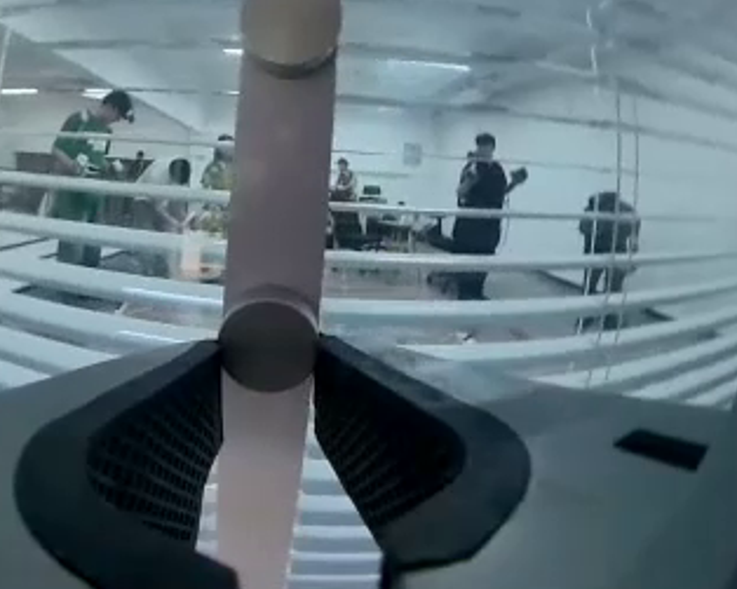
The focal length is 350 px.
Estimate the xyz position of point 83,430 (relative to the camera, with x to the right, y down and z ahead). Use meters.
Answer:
(-0.054, 0.032, 0.059)

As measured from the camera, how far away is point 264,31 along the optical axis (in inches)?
3.34

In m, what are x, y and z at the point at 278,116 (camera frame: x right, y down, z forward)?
(-0.027, -0.056, 0.100)

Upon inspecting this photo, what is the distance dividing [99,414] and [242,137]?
87mm

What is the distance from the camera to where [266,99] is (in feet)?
0.318

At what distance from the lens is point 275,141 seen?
0.103 meters

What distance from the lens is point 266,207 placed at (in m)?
0.109

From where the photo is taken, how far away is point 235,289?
0.114 m

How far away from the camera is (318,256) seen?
0.389 feet

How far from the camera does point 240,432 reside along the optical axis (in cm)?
13.2

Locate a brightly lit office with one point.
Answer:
(407, 242)

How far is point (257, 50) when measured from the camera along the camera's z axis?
8.6cm
